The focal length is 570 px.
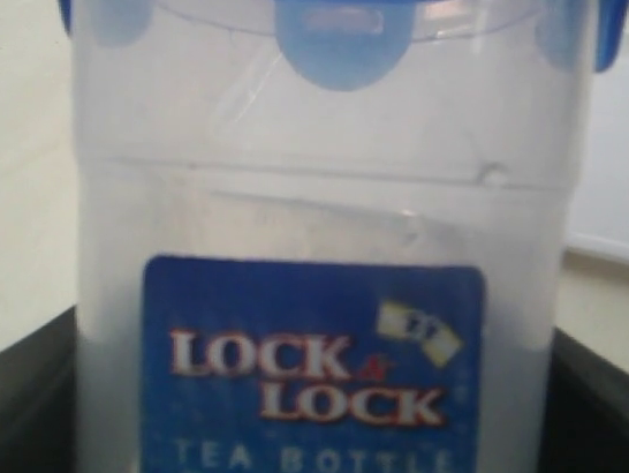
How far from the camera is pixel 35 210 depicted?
248mm

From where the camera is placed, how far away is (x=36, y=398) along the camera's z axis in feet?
0.241

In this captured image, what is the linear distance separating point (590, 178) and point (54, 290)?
22.5cm

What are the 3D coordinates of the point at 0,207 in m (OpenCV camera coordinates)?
(-0.137, -0.013, 0.250)

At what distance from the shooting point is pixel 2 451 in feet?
0.213

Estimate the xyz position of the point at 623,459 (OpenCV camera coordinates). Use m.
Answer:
(0.034, 0.025, 0.065)

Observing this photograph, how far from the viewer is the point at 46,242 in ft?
0.769

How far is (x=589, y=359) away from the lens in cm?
8.9

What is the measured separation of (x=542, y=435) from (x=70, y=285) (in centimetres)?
18.3

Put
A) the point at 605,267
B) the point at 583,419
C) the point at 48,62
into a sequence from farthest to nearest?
the point at 48,62 → the point at 605,267 → the point at 583,419

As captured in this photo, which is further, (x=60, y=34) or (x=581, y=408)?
(x=60, y=34)

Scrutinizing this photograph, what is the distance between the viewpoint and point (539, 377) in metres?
0.087

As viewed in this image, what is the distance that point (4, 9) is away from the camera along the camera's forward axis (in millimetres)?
386

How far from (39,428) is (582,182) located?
233 millimetres

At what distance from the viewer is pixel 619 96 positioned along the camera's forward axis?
289mm

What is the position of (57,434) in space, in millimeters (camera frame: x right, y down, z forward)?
(-35, 27, 79)

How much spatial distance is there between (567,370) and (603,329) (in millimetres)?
132

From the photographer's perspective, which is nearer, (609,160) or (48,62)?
(609,160)

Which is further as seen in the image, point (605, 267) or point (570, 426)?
point (605, 267)

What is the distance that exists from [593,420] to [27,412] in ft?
0.226

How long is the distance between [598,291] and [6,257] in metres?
0.228

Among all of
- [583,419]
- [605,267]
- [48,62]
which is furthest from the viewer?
[48,62]

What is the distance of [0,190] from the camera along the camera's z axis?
258mm
